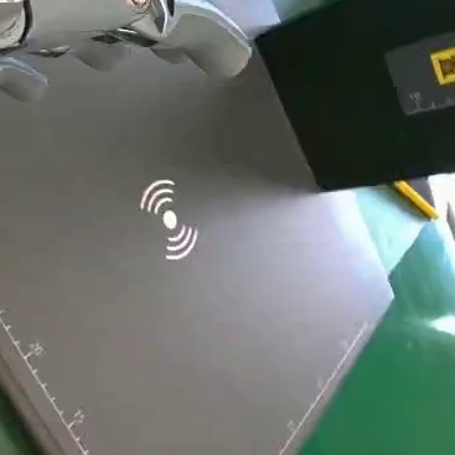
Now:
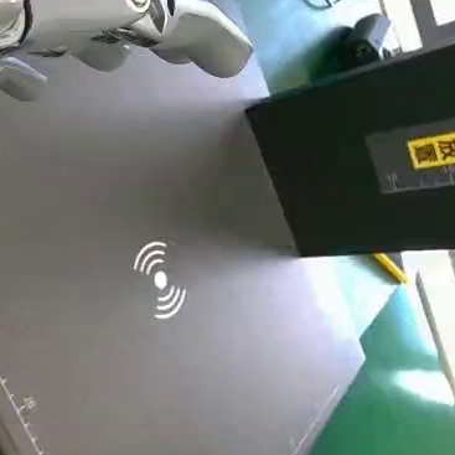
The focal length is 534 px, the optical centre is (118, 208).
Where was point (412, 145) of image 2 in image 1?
[436, 58]
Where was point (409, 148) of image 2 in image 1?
[433, 61]
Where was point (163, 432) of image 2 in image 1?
[180, 374]
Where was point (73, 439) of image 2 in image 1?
[86, 384]
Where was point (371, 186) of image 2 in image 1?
[392, 108]
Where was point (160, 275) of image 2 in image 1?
[169, 215]
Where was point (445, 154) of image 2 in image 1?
out of view
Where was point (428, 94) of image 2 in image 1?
out of view
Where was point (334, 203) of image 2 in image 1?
[353, 131]
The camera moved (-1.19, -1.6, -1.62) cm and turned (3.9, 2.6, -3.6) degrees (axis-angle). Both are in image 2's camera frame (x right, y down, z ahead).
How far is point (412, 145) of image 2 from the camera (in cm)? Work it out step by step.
Match in image 1: (436, 58)
Lens distortion: small
Without the rotation = (436, 58) rotated by (-3.9, -2.6, 3.6) degrees = (407, 118)
Shift in y = 118 - 145 = -27 px
Pixels from centre = 118 - 208 = -90 px
Depth = (focal length * move down - pixels from centre * move ahead) / shift = (534 * (-1.6) - (-90) * (-1.62)) / (-27) = (-854.4 - 145.8) / (-27) = -1000.2 / (-27) = 37.0 cm
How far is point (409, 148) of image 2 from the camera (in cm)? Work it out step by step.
Match in image 1: (433, 61)
Lens distortion: small
Without the rotation = (433, 61) rotated by (-3.9, -2.6, 3.6) degrees = (404, 121)
Shift in y = 121 - 148 = -27 px
Pixels from centre = 121 - 208 = -87 px
Depth = (focal length * move down - pixels from centre * move ahead) / shift = (534 * (-1.6) - (-87) * (-1.62)) / (-27) = (-854.4 - 140.94) / (-27) = -995.34 / (-27) = 36.9 cm
